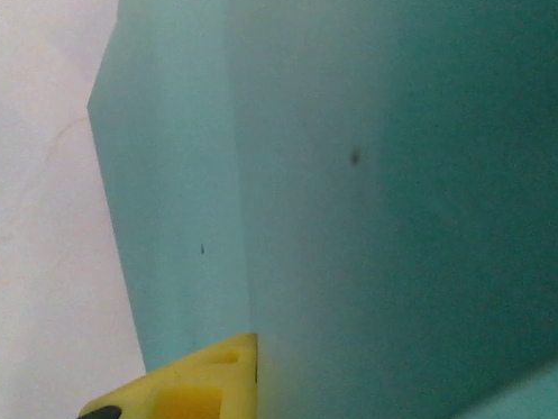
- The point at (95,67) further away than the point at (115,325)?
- Yes
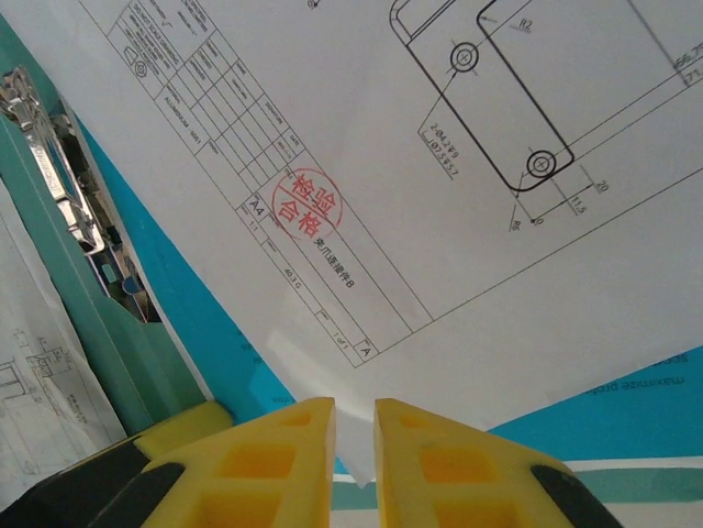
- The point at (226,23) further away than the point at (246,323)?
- No
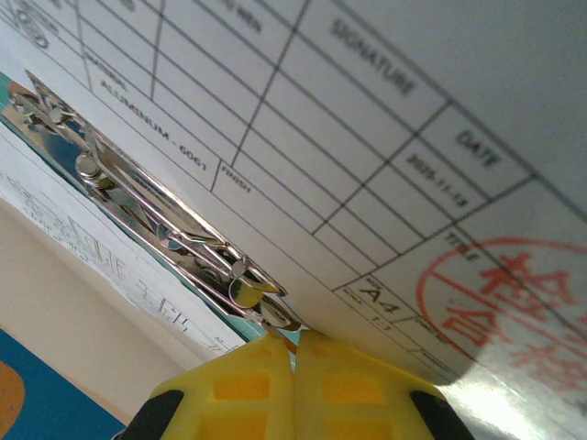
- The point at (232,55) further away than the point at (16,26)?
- No
